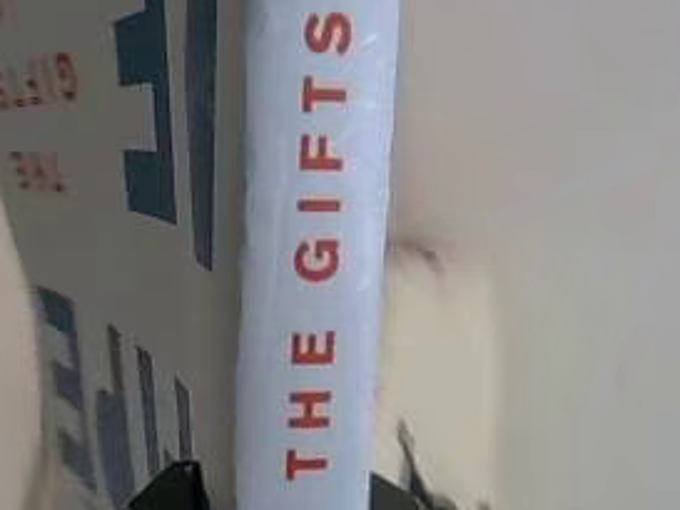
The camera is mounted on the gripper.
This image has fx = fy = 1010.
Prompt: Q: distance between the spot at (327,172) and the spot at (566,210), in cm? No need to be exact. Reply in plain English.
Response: Measured in 3D, the distance from the spot at (327,172) to the spot at (566,210) is 87 cm.

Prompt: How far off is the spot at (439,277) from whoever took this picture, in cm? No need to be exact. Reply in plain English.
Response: From the lens, the spot at (439,277) is about 84 cm away.

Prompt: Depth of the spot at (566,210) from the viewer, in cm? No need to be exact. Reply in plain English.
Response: Relative to the camera, the spot at (566,210) sits at a depth of 92 cm.

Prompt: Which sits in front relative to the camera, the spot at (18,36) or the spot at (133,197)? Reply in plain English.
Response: In the comparison between the spot at (18,36) and the spot at (133,197), the closer to the camera is the spot at (133,197).

